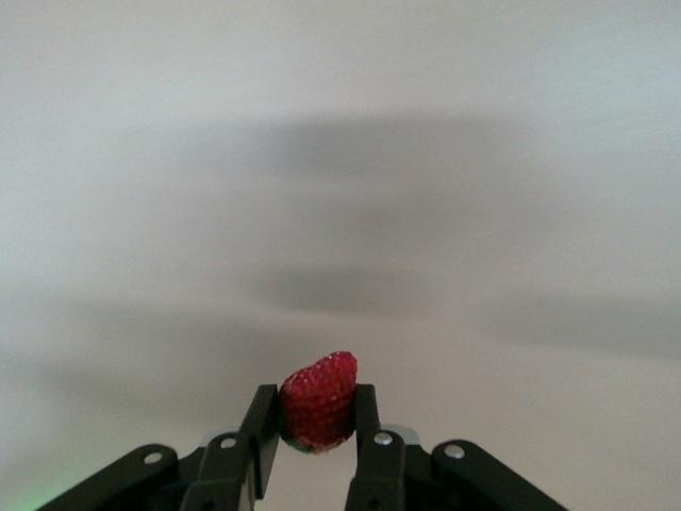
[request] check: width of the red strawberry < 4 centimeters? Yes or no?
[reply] Yes
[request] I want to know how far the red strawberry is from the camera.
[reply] 14.2 centimeters
